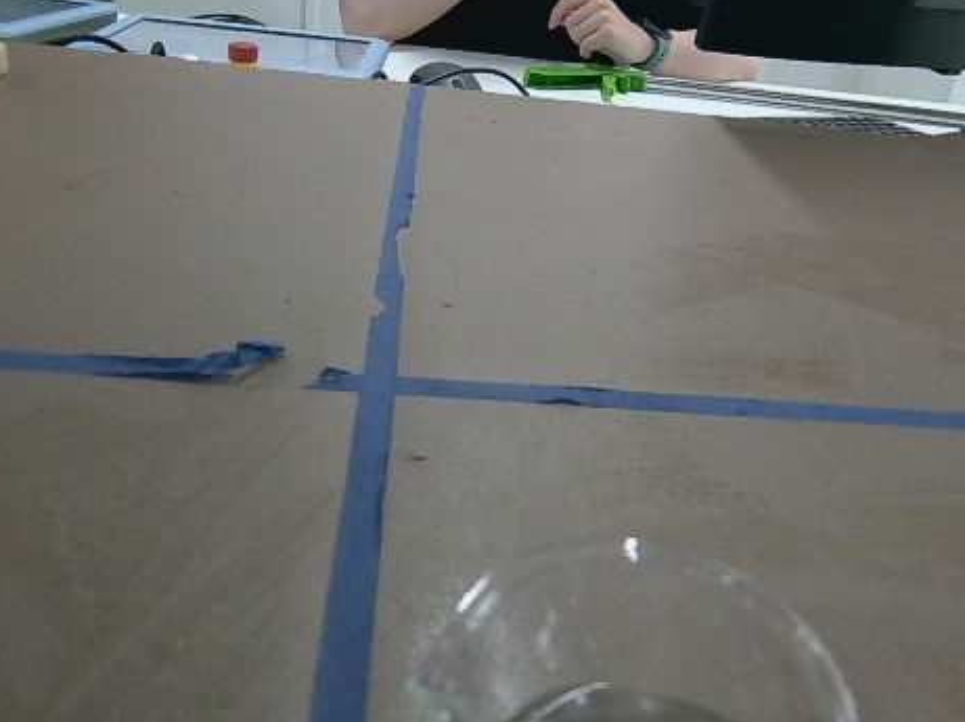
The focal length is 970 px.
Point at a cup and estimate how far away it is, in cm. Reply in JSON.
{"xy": [624, 649], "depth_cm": 20.5}
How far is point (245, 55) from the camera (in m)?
0.93
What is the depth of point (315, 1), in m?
2.47
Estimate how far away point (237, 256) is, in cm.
36.7
